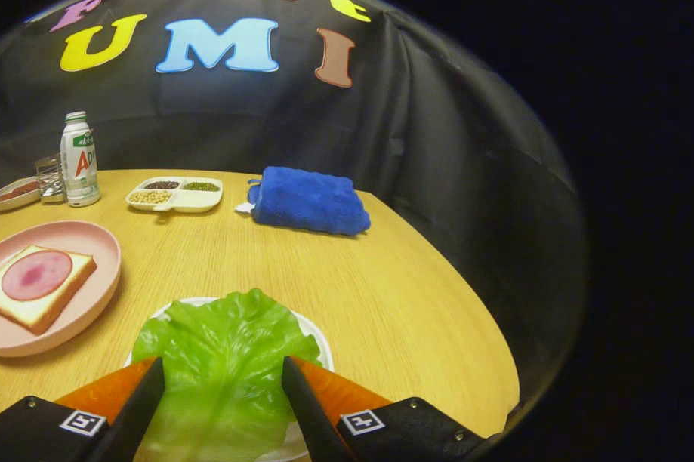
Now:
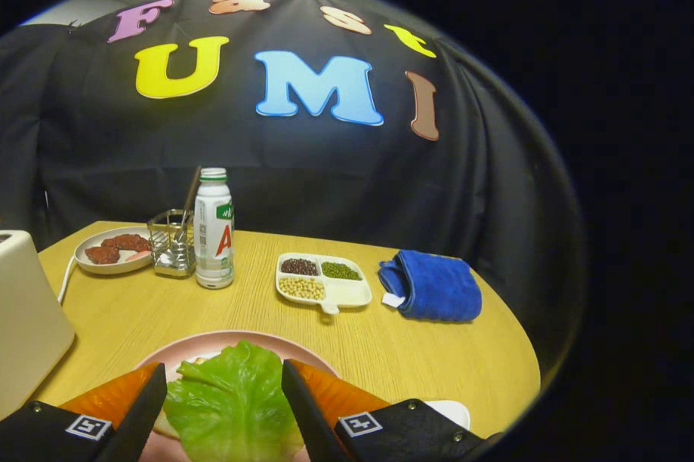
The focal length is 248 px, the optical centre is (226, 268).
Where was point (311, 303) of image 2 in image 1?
[149, 206]
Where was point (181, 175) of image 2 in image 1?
hidden
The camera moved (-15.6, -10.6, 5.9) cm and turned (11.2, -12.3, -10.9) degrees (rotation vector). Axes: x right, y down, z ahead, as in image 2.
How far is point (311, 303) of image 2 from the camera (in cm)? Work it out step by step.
Same point in image 1: (149, 206)
Lens distortion: too large to triangulate
Depth ≈ 33.6 cm
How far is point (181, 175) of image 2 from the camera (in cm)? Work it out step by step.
Same point in image 1: hidden, so can't triangulate
Depth ≈ 69.3 cm
